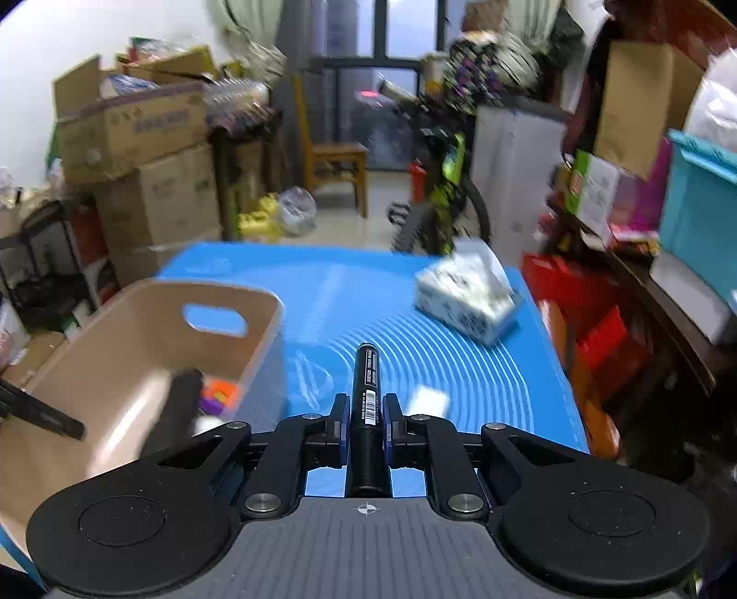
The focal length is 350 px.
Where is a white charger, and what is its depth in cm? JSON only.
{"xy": [429, 399], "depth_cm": 33.8}
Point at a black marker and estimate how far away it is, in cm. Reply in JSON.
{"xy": [366, 383], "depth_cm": 13.6}
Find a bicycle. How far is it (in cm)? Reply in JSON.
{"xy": [438, 194], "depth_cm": 99.6}
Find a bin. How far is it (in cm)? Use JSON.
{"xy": [138, 369], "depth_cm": 34.1}
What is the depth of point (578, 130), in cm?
91.0
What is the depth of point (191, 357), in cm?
37.0
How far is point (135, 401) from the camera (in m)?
0.329
